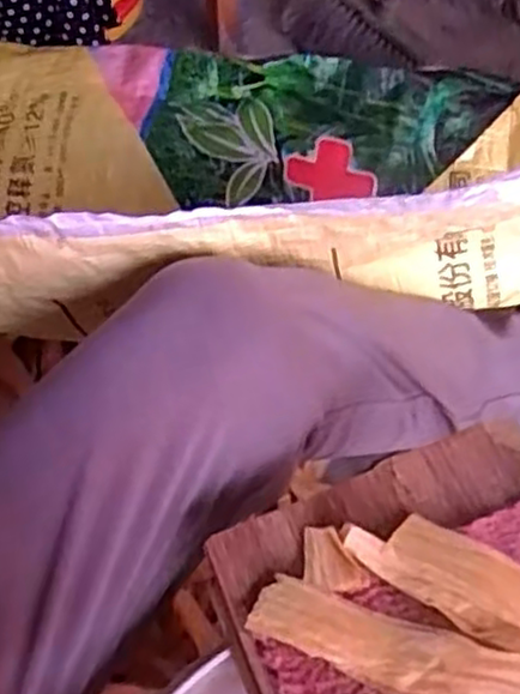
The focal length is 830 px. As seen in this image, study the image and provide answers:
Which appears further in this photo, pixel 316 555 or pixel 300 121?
pixel 300 121

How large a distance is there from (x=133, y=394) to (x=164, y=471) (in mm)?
38

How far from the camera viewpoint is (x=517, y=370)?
59.6 cm

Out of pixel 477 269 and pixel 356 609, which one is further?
pixel 477 269

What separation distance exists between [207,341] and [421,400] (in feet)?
0.635

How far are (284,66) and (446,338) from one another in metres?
0.309

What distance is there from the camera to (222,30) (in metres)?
0.944

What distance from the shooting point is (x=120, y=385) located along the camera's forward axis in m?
0.382

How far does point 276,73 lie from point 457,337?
30.7 centimetres

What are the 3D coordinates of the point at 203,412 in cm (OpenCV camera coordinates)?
(-2.8, 2.9, 39.1)

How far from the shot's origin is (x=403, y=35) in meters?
0.900

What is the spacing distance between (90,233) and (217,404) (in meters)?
0.110

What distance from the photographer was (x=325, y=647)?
349 millimetres

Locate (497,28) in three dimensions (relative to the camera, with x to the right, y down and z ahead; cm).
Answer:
(28.5, -38.7, 100.0)

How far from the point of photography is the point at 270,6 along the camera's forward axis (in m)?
1.031

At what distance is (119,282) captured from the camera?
0.477 metres

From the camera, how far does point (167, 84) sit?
0.735 m

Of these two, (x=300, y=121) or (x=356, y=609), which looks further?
(x=300, y=121)

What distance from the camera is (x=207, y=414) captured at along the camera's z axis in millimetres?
393

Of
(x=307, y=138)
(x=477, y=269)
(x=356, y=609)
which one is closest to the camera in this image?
(x=356, y=609)

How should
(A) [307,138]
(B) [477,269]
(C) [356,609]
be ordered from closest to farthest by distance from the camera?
1. (C) [356,609]
2. (B) [477,269]
3. (A) [307,138]

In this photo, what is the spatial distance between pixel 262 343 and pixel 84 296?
0.138 meters

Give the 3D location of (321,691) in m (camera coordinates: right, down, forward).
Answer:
(0.022, 0.131, 0.345)
